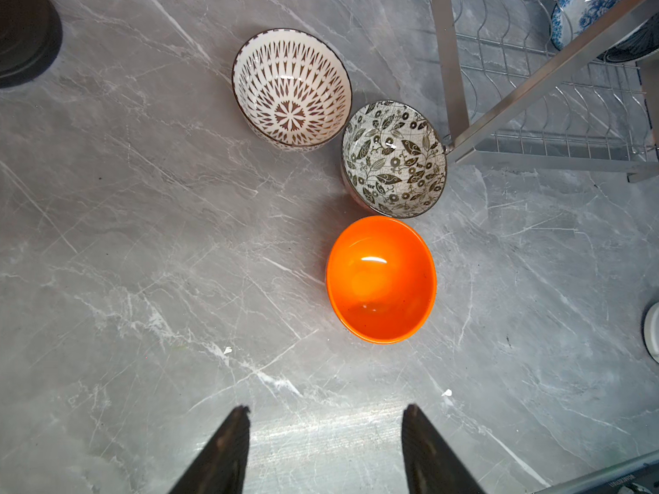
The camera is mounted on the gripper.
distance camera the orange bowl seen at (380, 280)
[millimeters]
313 millimeters
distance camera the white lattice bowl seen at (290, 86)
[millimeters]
318 millimeters
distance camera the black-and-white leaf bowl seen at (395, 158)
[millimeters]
344 millimeters
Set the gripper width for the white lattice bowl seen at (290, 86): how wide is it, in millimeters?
109 millimeters
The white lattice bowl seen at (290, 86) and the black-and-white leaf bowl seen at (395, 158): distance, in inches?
5.4 inches
